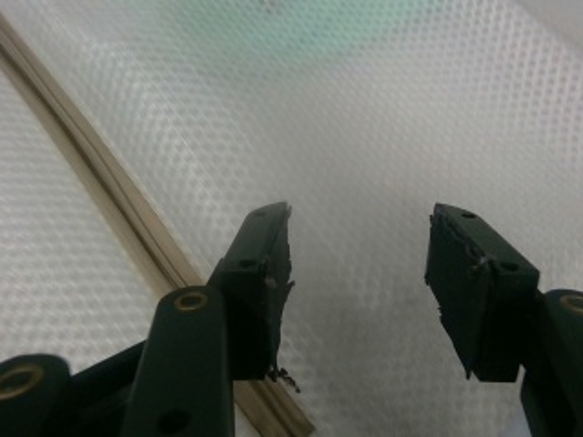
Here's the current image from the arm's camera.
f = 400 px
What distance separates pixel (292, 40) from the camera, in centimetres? 16.5
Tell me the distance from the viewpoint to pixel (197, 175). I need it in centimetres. 13.8
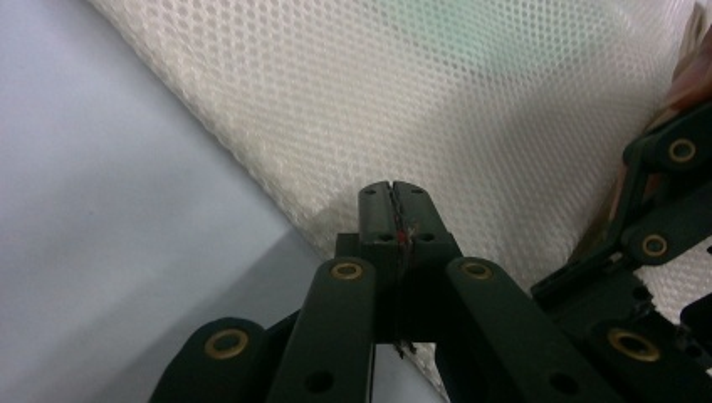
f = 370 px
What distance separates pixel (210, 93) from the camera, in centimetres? 11.0
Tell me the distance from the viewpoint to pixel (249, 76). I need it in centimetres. 11.8
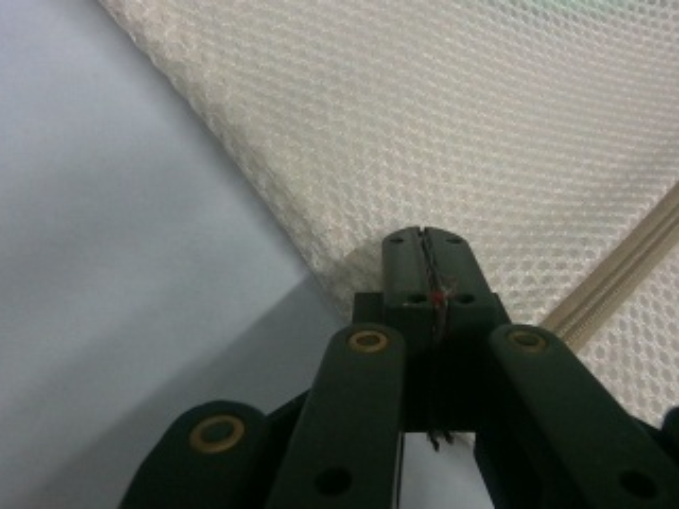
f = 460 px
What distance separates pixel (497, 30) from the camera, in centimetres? 13.7
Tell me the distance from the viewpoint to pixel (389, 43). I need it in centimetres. 12.7
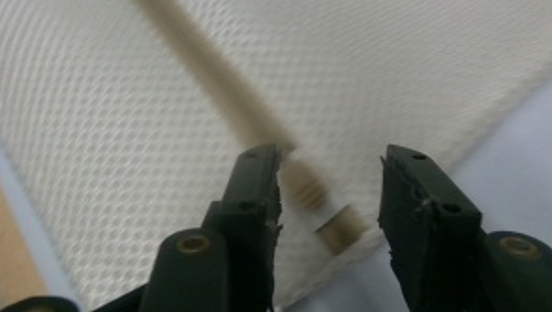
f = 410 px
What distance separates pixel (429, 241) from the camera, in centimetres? 6.9
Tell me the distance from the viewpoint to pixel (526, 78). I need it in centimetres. 14.9
